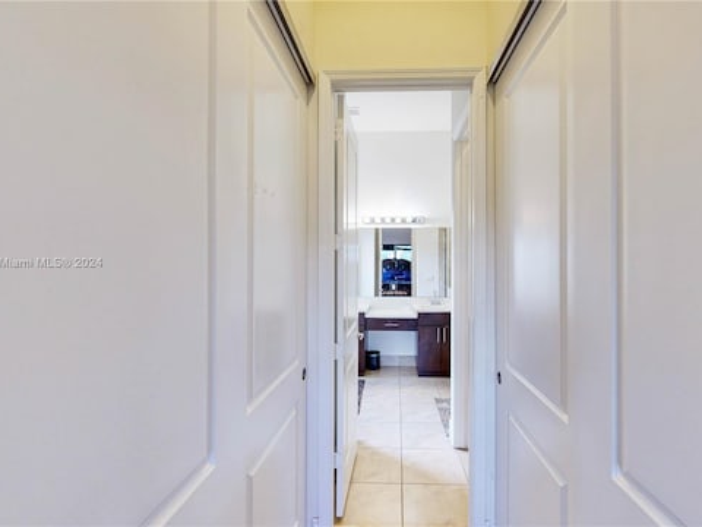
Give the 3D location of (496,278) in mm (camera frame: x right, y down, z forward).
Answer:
(642, 67, 1684)

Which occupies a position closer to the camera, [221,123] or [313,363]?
[221,123]

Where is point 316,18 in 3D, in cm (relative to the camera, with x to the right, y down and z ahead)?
(-15, -111, 181)

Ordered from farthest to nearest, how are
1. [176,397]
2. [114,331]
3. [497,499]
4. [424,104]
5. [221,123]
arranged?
[424,104] → [497,499] → [221,123] → [176,397] → [114,331]

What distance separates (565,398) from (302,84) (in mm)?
1531

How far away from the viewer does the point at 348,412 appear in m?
2.24

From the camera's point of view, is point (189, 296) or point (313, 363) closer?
point (189, 296)

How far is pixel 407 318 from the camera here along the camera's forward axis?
4417mm

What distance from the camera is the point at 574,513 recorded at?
0.96 meters

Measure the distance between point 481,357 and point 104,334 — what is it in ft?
4.98

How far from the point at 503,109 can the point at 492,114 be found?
0.12 m

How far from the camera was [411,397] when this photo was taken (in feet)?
12.7

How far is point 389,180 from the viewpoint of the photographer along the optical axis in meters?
4.66

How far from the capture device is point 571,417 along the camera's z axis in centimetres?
97

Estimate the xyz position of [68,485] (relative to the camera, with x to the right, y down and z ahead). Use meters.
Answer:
(-0.32, 0.25, 0.48)

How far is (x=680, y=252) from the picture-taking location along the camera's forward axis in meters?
0.58

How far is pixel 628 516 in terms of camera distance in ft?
2.33

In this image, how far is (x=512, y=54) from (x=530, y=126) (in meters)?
0.35

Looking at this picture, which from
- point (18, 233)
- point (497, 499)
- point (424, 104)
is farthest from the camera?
point (424, 104)

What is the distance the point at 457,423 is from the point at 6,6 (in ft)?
9.77

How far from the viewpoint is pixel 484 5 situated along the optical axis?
1.72 metres

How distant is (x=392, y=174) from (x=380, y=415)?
2.66m

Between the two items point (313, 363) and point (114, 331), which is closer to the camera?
point (114, 331)
